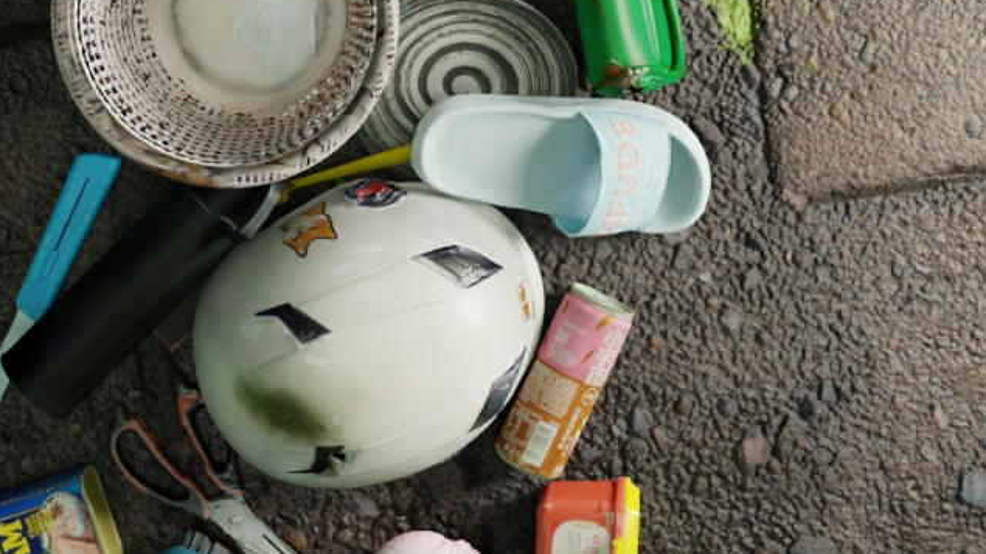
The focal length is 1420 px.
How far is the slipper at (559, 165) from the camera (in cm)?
107.8
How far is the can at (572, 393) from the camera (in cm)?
112.4
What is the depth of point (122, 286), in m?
1.030
